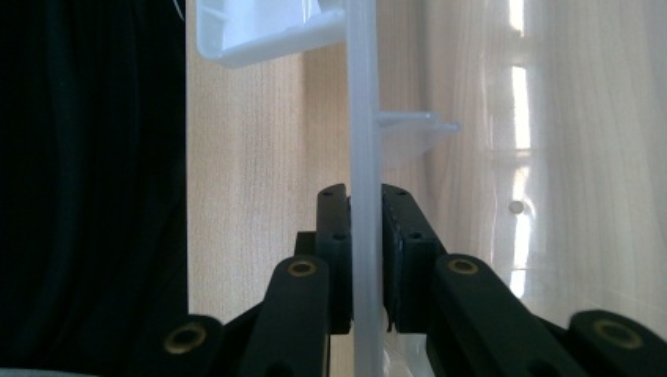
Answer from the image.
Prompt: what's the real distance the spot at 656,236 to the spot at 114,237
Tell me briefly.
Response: Roughly 27 centimeters.

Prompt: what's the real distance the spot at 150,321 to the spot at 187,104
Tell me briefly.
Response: Roughly 15 centimeters.

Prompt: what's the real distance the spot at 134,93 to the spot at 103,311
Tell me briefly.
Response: Roughly 13 centimeters.

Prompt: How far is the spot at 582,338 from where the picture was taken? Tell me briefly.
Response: About 5 centimeters from the camera.

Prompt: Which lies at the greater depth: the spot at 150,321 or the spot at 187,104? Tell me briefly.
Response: Farther: the spot at 150,321

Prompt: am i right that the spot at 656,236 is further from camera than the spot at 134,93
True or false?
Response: false

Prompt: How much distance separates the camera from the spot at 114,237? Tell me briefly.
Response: Roughly 19 centimeters from the viewpoint.

